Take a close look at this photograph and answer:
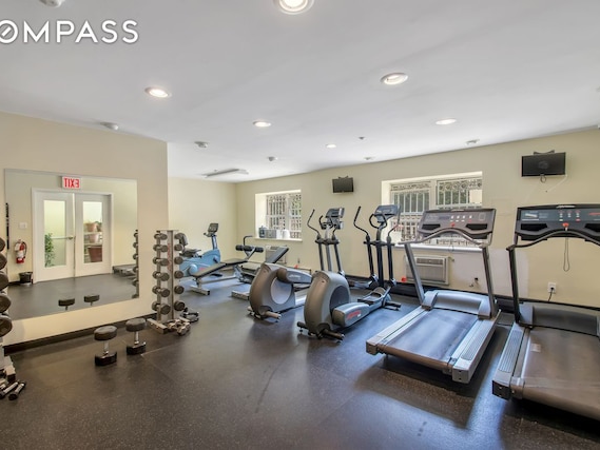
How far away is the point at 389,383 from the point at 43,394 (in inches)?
110

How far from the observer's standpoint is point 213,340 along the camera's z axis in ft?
11.1

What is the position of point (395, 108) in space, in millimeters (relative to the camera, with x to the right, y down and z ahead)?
(942, -1159, 3027)

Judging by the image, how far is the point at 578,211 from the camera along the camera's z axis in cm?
290

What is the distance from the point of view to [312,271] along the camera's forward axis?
7.00m

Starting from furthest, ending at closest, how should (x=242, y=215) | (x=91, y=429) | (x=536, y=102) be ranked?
(x=242, y=215), (x=536, y=102), (x=91, y=429)

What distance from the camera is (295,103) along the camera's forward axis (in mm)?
2865

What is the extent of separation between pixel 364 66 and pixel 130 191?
16.6 ft

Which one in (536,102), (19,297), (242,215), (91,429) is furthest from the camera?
(242,215)

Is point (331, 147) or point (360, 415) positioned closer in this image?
point (360, 415)

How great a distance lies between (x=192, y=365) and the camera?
9.22 ft

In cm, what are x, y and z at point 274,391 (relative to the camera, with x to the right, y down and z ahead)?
(-21, 134, 241)

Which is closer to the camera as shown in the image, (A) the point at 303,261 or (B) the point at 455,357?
(B) the point at 455,357

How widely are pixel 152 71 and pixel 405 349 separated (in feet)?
10.3

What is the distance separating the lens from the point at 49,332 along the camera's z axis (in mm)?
3164

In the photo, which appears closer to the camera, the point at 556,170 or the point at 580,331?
the point at 580,331

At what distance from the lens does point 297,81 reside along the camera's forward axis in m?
2.40

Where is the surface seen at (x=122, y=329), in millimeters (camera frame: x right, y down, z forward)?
(-2225, 1308, 3660)

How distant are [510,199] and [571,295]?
144 centimetres

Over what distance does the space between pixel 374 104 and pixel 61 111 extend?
10.1ft

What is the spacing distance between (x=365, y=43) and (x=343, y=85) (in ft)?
2.00

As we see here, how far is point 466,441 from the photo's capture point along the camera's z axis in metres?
1.93

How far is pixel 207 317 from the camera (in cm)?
418
